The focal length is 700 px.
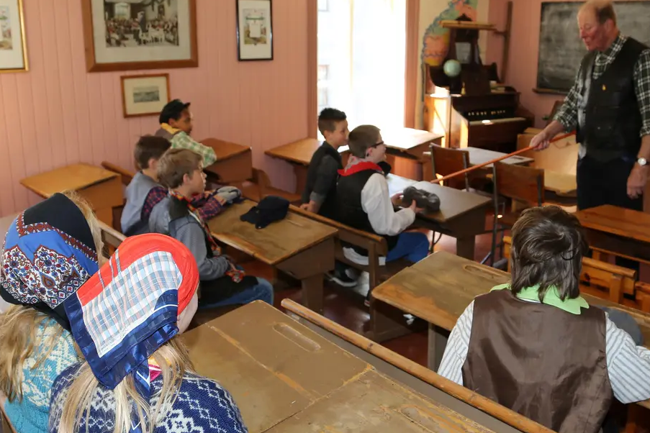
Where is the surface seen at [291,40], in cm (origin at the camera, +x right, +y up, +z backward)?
(-30, 158, -633)

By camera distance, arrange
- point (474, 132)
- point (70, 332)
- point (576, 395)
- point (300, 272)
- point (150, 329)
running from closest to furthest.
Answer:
point (150, 329) → point (70, 332) → point (576, 395) → point (300, 272) → point (474, 132)

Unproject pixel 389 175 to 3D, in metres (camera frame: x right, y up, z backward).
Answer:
(0.44, 0.27, -4.68)

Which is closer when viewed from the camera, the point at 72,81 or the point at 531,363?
the point at 531,363

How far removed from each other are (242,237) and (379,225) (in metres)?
0.72

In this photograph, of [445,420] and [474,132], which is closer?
[445,420]

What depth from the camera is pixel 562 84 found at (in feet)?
24.7

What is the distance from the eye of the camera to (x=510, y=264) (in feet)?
6.42

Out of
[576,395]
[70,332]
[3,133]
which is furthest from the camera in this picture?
[3,133]

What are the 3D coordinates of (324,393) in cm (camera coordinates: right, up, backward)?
(0, -44, -174)

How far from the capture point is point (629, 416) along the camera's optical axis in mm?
2950

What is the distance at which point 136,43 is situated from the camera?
17.8 feet

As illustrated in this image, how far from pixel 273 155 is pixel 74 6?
1976 mm

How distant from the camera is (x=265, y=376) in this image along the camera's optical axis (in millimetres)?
1845

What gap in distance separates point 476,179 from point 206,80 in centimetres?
237

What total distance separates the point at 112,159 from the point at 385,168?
240cm

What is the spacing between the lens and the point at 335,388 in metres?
1.76

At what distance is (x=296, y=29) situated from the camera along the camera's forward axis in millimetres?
6352

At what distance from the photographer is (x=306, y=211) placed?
394cm

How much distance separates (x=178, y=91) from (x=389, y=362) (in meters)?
4.25

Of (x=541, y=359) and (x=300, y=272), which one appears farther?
(x=300, y=272)

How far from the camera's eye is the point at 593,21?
11.7ft

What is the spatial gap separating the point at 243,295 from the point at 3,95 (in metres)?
2.71
